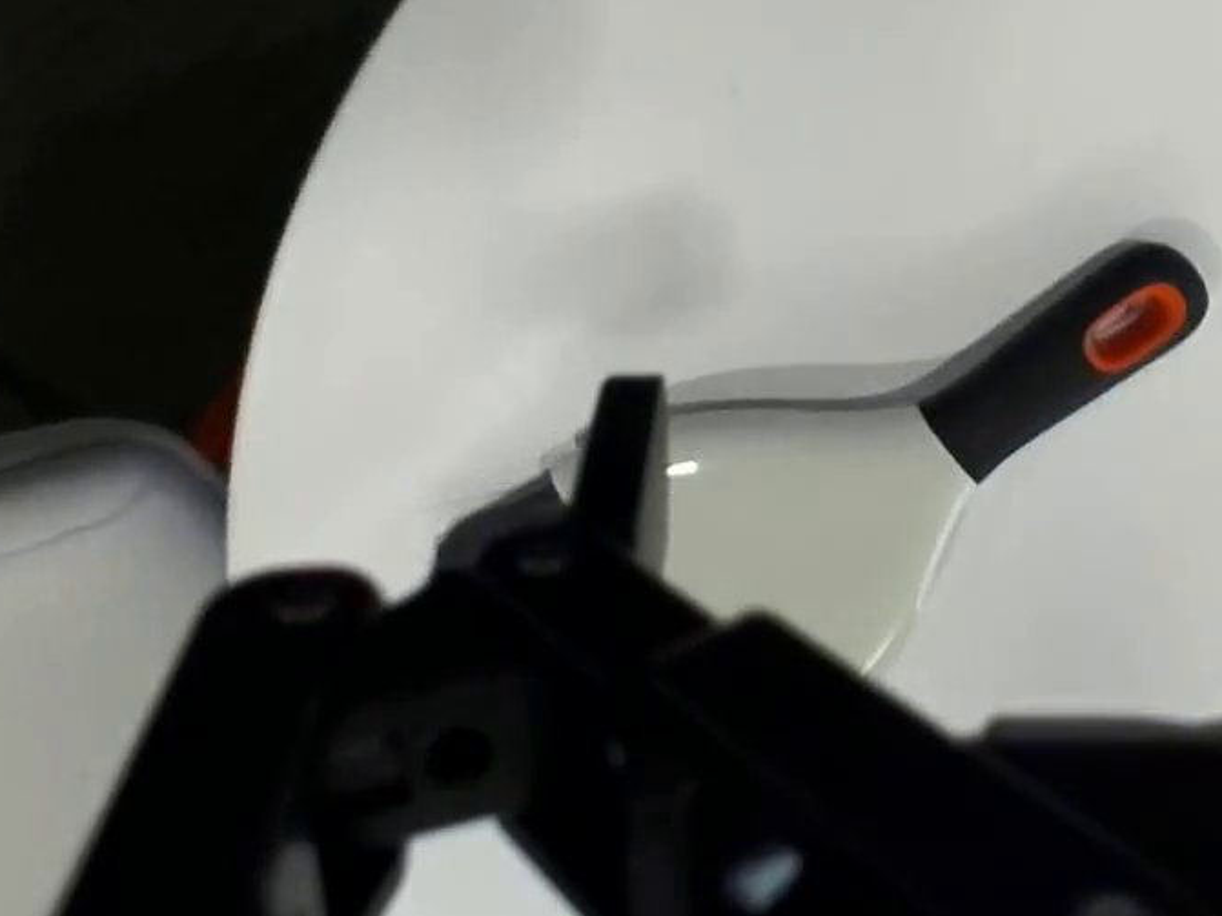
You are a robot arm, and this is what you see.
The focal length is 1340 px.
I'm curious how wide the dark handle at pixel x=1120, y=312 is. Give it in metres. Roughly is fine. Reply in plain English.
The true width of the dark handle at pixel x=1120, y=312 is 0.04 m.
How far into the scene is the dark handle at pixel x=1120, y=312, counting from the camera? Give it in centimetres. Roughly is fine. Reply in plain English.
The distance between the lens and the dark handle at pixel x=1120, y=312 is 43 cm.
